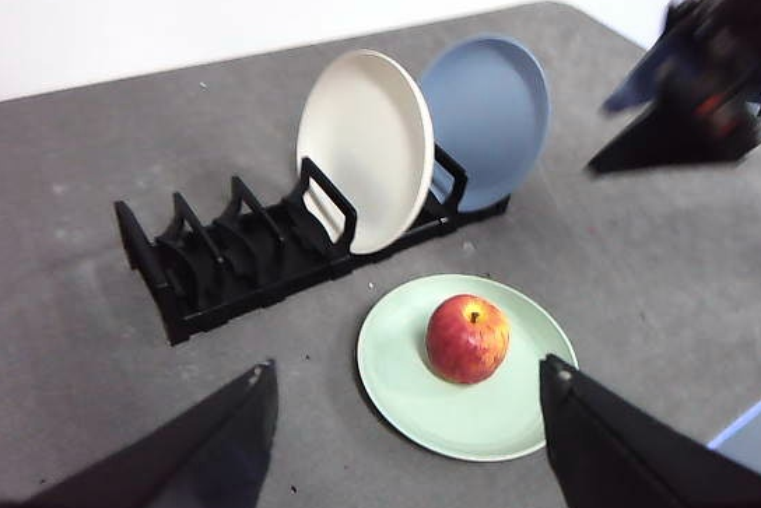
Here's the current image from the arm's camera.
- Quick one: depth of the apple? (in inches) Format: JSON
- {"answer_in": 21.3}
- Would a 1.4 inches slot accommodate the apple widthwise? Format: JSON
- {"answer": false}
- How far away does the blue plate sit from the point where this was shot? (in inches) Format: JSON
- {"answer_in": 28.2}
